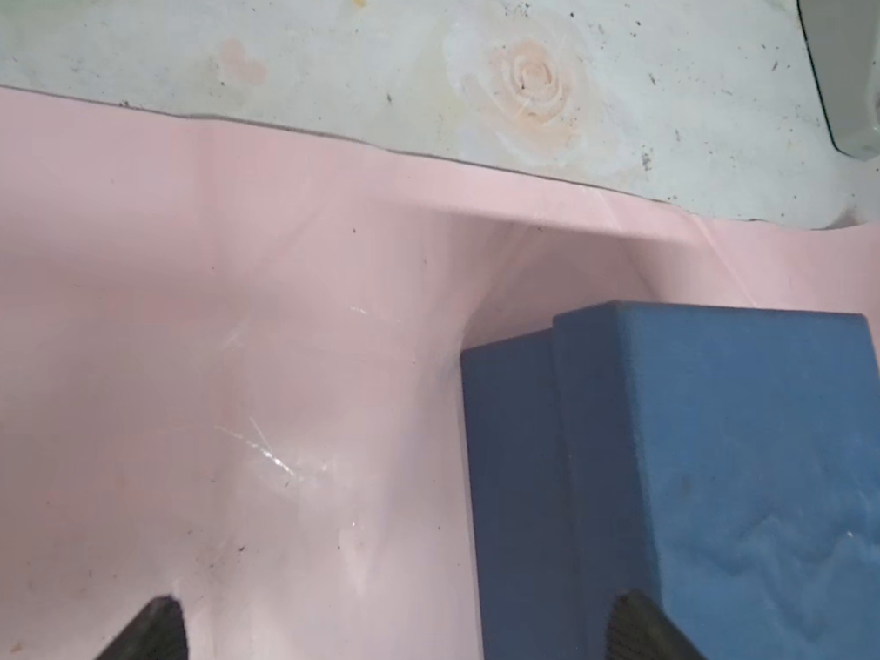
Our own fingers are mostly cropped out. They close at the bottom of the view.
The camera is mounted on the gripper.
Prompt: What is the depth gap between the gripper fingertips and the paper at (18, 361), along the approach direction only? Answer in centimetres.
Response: 6.7

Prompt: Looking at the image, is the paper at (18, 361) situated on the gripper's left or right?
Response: left

